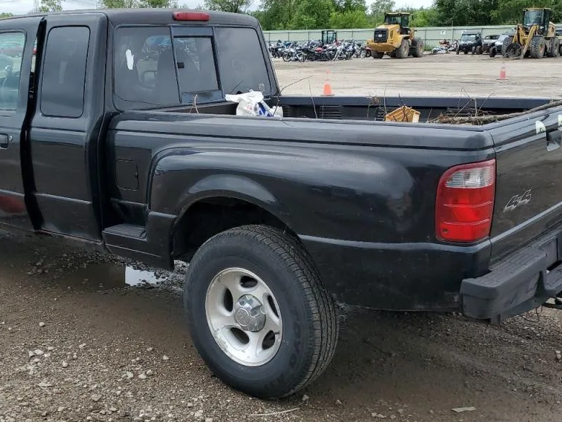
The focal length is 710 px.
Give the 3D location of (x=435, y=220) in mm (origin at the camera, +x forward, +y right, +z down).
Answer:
(2966, 633, 40)

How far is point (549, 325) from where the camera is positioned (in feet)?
15.0

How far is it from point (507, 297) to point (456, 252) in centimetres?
29

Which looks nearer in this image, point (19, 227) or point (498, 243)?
point (498, 243)

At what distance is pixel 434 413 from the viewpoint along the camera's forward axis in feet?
11.6

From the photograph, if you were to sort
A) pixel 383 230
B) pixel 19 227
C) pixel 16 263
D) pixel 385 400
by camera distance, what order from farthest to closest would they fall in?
pixel 16 263, pixel 19 227, pixel 385 400, pixel 383 230

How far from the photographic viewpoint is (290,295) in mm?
3286

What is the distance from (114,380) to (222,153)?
139 centimetres

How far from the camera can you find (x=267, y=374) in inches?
136

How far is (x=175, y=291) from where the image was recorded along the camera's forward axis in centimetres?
512

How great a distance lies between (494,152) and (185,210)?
1553 mm

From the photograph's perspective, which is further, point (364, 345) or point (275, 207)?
point (364, 345)

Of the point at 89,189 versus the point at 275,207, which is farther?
the point at 89,189

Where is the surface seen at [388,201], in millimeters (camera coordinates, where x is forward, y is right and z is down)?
(3012, 447, -41)

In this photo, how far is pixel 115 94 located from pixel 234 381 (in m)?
1.80

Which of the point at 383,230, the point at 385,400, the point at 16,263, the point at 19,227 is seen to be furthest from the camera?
the point at 16,263

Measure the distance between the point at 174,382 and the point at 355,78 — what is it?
86.4ft

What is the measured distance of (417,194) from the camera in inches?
117

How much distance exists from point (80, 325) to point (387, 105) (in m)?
2.60

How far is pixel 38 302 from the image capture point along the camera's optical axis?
490cm

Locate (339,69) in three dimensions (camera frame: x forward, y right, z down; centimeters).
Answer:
(3884, 314, -769)

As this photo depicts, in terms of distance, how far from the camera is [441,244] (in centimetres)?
300

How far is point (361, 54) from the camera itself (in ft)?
185
